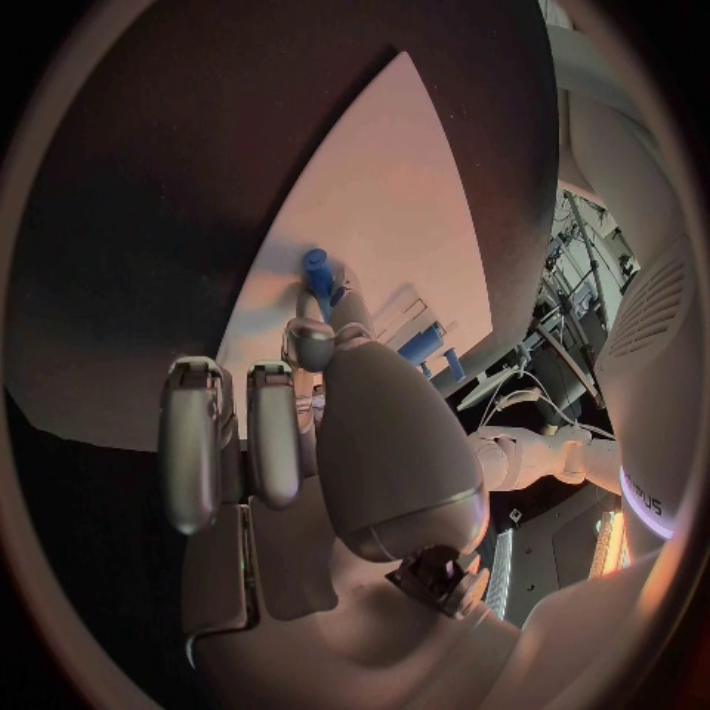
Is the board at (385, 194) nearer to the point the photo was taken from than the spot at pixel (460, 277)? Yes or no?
yes
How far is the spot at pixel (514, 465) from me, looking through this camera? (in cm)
31.2 cm
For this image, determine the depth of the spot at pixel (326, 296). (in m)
0.117 m
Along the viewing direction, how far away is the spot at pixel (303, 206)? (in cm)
8.7 cm
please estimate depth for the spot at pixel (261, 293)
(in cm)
11.5 cm
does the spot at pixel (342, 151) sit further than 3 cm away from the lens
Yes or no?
yes
